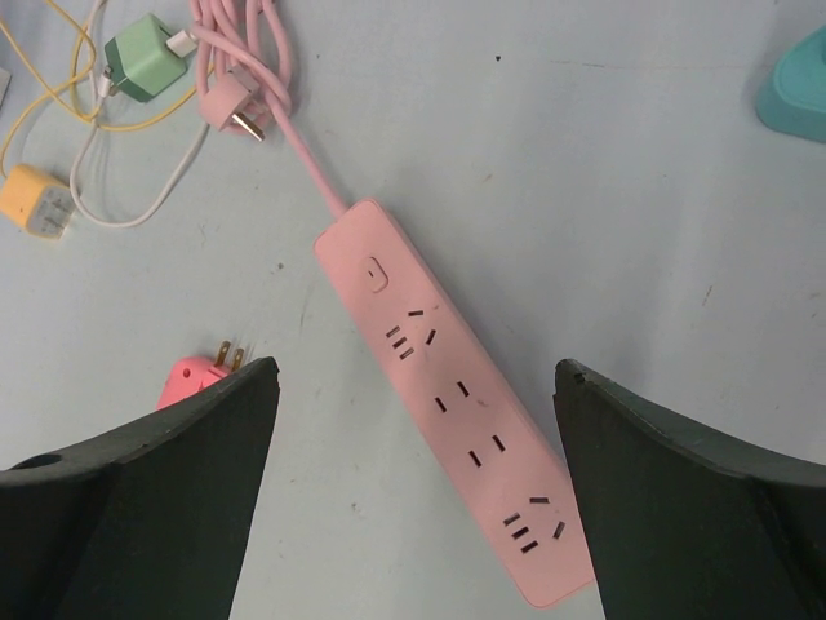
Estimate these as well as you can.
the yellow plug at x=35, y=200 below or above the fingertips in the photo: above
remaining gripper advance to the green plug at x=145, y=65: 0.264m
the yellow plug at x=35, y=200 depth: 0.355m
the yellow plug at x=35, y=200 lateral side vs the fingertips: left
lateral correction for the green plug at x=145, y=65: left by 0.185m
